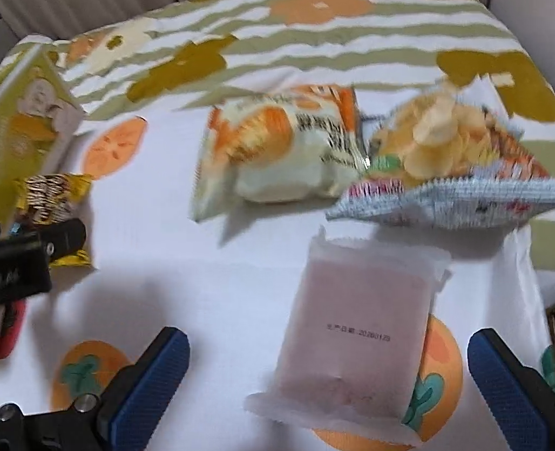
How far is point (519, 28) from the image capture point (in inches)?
28.03

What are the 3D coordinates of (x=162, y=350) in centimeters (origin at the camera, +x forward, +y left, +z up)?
(9.4, 3.7, -3.8)

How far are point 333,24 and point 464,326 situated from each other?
2.571ft

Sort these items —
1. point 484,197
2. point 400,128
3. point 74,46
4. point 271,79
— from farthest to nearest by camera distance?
point 74,46 → point 271,79 → point 400,128 → point 484,197

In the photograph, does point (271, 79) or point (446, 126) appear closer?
point (446, 126)

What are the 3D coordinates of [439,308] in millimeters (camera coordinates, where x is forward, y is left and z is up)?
(159, -86, -45)

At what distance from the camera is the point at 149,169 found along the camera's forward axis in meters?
0.27

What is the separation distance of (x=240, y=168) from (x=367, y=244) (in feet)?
0.28

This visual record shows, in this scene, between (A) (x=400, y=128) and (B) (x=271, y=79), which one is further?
(B) (x=271, y=79)

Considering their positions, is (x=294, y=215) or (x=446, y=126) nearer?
(x=446, y=126)

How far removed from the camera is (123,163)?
0.937ft

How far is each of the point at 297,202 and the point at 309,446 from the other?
14.9 centimetres

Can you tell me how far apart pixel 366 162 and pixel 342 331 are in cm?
9.9

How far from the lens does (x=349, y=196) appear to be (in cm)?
15.2

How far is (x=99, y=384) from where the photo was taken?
18.0 cm

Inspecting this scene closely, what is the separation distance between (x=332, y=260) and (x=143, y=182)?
0.18 meters

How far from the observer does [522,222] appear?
130 mm

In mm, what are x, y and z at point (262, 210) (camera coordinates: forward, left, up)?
(221, 10, 10)

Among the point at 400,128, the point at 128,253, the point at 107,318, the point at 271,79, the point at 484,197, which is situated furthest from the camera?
the point at 271,79

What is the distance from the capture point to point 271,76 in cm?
61.0

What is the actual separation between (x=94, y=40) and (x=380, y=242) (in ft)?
4.72

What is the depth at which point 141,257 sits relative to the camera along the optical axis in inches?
8.80

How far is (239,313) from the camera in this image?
18.7cm
